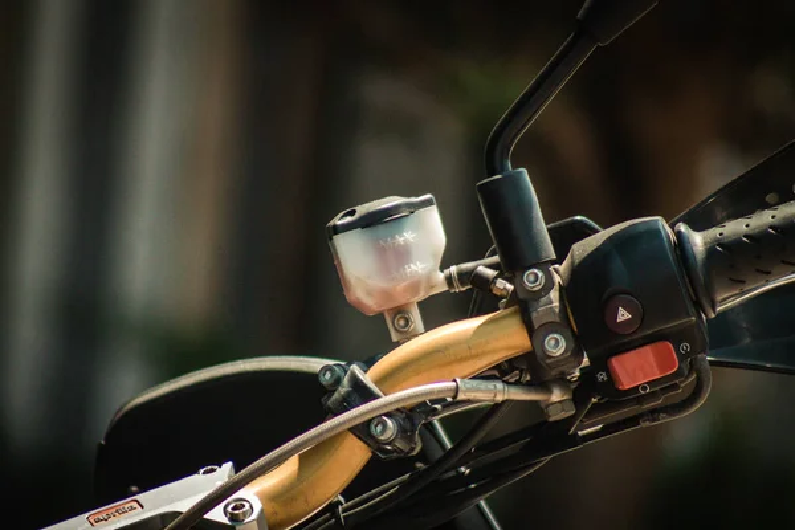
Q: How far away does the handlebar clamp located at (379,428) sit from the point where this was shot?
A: ~57.6 cm
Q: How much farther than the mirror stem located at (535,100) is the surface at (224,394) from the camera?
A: ~17.0 cm
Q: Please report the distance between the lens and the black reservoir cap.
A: ~59.2 cm
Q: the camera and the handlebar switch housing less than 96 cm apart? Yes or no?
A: Yes
